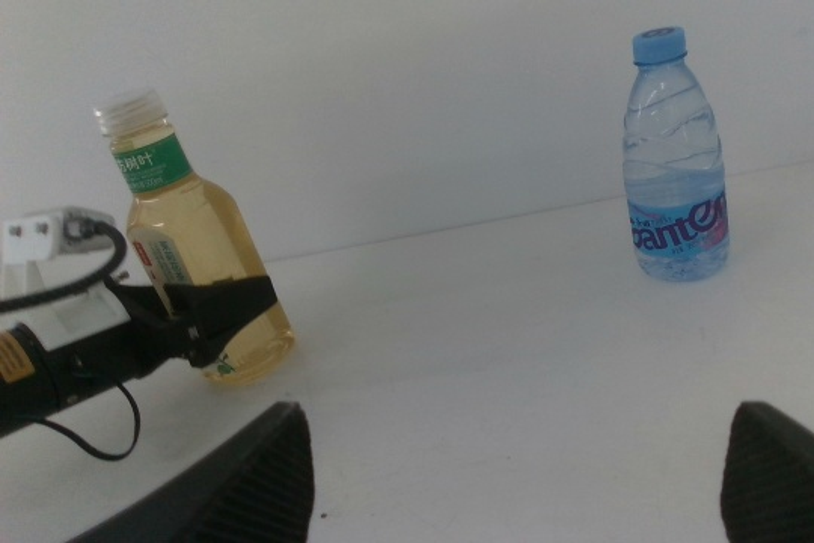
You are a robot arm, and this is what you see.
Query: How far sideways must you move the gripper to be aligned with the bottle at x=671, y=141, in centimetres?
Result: Best guess: 11.2 centimetres to the right.
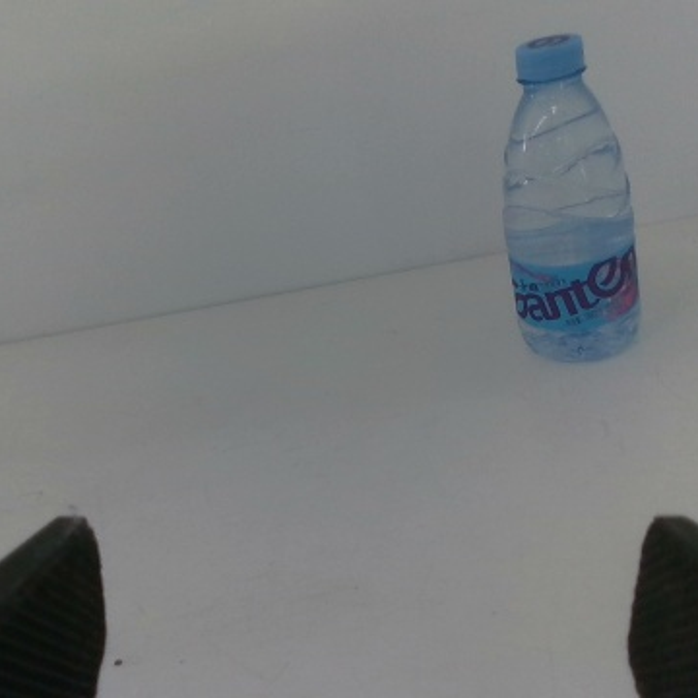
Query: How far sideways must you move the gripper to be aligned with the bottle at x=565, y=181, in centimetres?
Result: Best guess: 11.2 centimetres to the right.
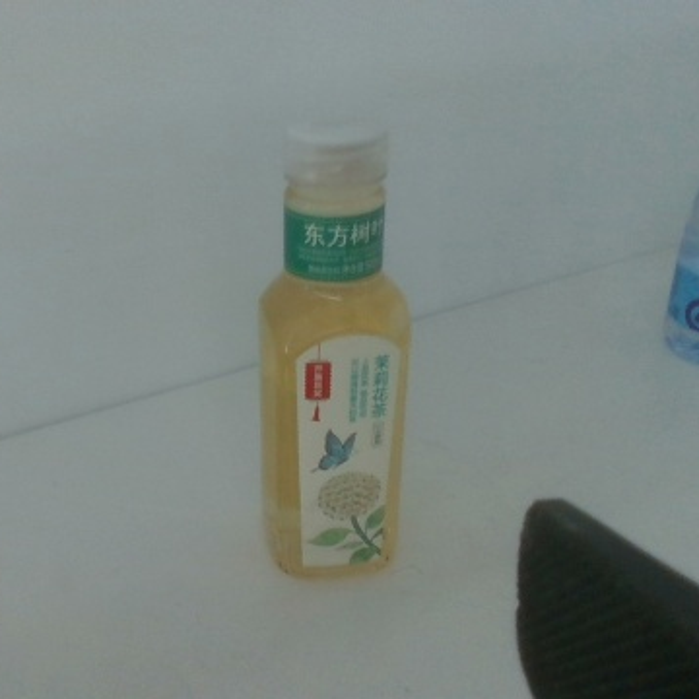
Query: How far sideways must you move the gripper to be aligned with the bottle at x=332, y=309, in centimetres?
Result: Best guess: 4.0 centimetres to the right.
